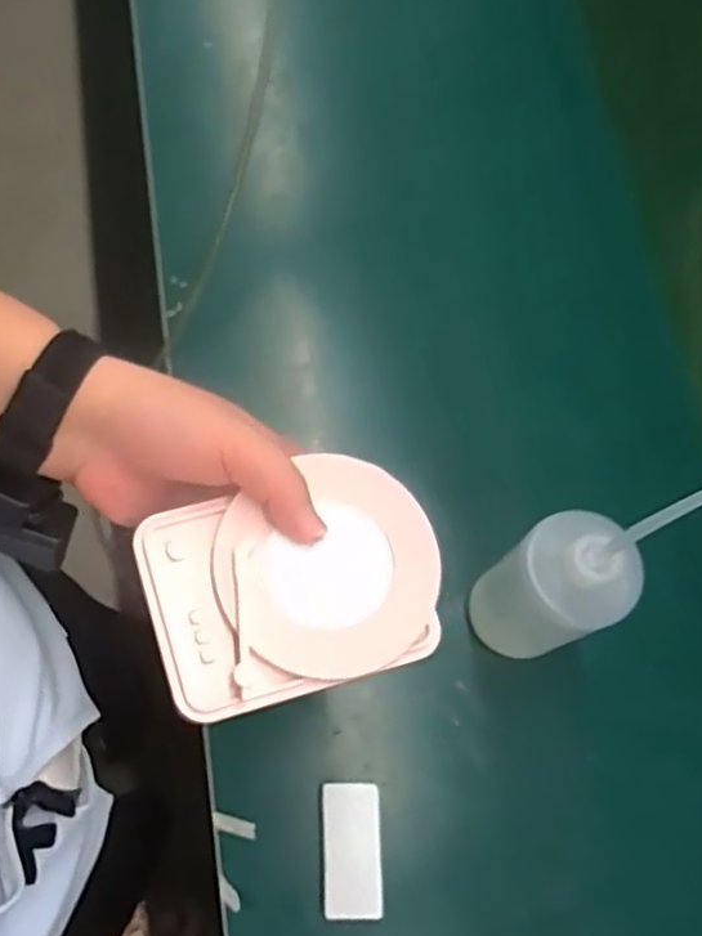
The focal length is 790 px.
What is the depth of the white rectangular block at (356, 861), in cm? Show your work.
Edges: (350, 782), (353, 922)
Physical size: about 10.2 cm
Size in the image = sqrt((353 - 350)^2 + (922 - 782)^2) = 140 px
Depth = focal length * physical size / size in the image = 790 * 10.2 / 140 = 57.6 cm
